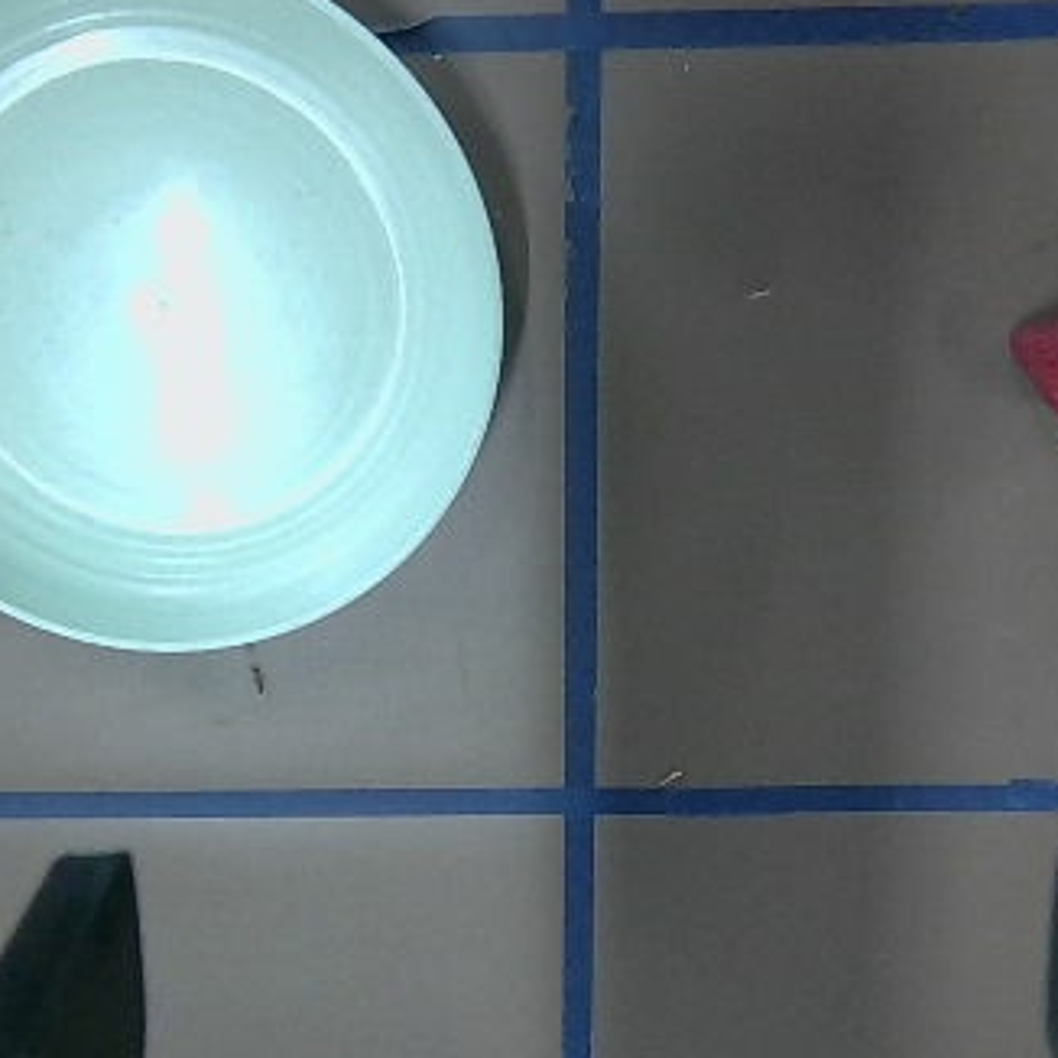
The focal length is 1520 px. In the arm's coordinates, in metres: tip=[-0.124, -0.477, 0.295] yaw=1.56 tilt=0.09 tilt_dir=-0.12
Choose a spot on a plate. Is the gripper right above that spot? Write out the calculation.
Plate: pixel (144, 277)
Spot straight below the gripper: (554, 343)
Error right in the picture ≈ -0.116 m
Error up in the picture ≈ 0.023 m
Picture right, in the arm's axes = (cos(yaw), sin(yaw)) = (cos(1.56), sin(1.56)) = (0.011, 1.000)
Picture up, in the arm's axes = (-sin(yaw), cos(yaw)) = (-1.000, 0.011)
Move = error right × picture right + error up × picture up = -0.116 × (0.011, 1.000) + 0.023 × (-1.000, 0.011) = (-0.024, -0.116) m
Goal = tip + move = (-0.124, -0.477) + (-0.024, -0.116) = (-0.148, -0.593) m
Distance to move = √((-0.024)² + (-0.116)²) = 0.118 m
Lined up (within 0.02 m)? 0.118 ≥ 0.02, so no
